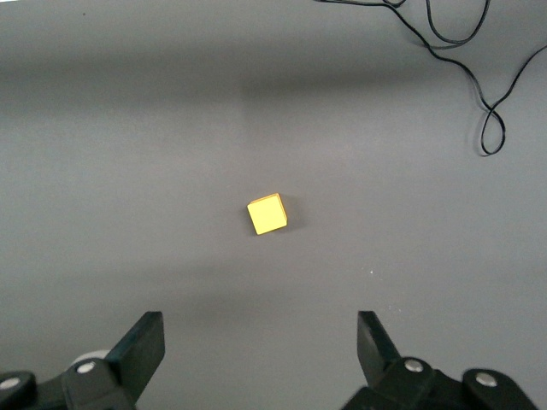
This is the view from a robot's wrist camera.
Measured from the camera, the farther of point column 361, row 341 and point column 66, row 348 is point column 66, row 348.
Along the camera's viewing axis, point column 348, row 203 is 56.4 centimeters out.
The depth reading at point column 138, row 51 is 54.9 centimeters.
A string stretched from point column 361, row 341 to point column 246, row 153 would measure 45.3 centimeters.
